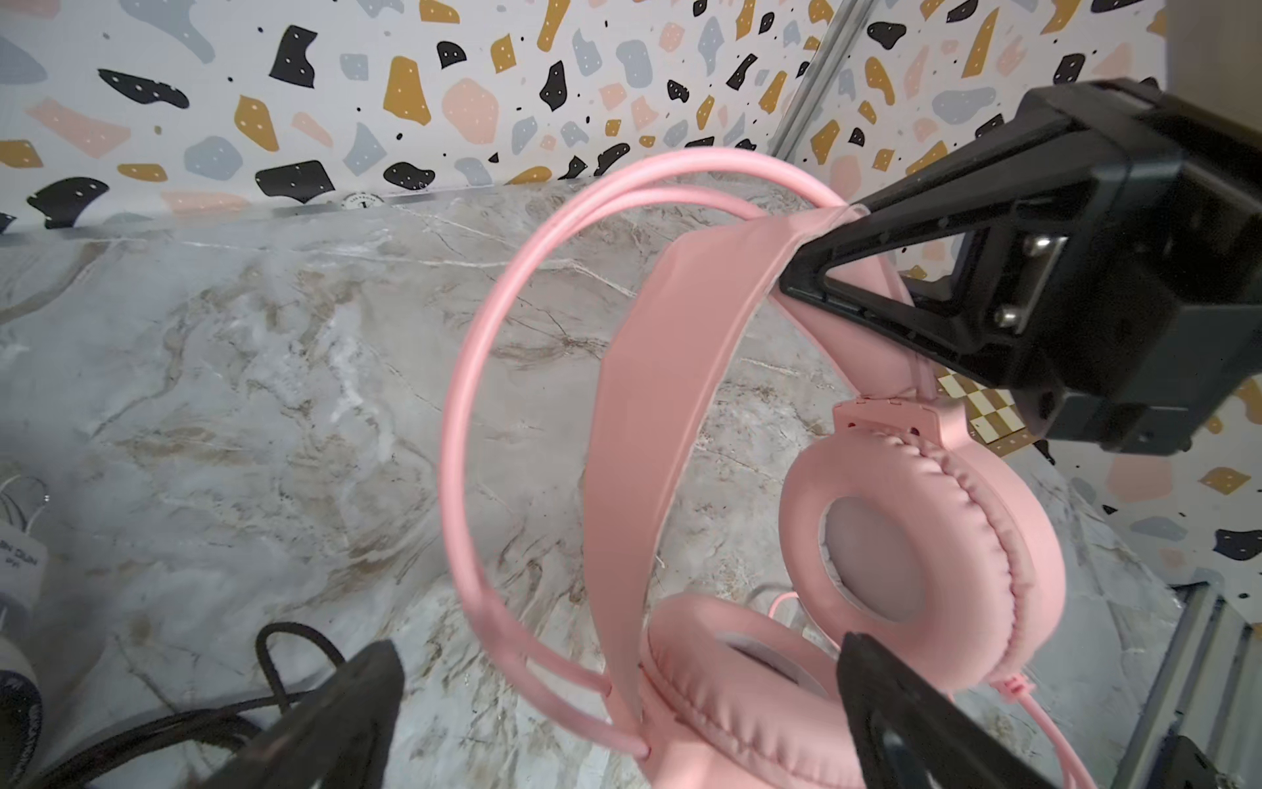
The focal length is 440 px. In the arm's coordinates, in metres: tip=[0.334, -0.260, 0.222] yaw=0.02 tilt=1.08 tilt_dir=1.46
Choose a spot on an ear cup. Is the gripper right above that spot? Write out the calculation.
Ear cup: at (747, 680)
Spot straight below the gripper: (529, 717)
Gap right in the picture ≈ 0.051 m
Gap up in the picture ≈ 0.003 m
Picture right, in the arm's axes = (cos(yaw), sin(yaw)) = (cos(0.02), sin(0.02)) = (1.000, 0.020)
Picture up, in the arm's axes = (-sin(yaw), cos(yaw)) = (-0.020, 1.000)
Move = gap right × picture right + gap up × picture up = 0.051 × (1.000, 0.020) + 0.003 × (-0.020, 1.000) = (0.051, 0.004) m
Goal = tip + move = (0.334, -0.260) + (0.051, 0.004) = (0.385, -0.256) m
Length of the move = √(0.051² + 0.004²) = 0.051 m
Lined up (within 0.02 m)? 0.051 ≥ 0.02, so no
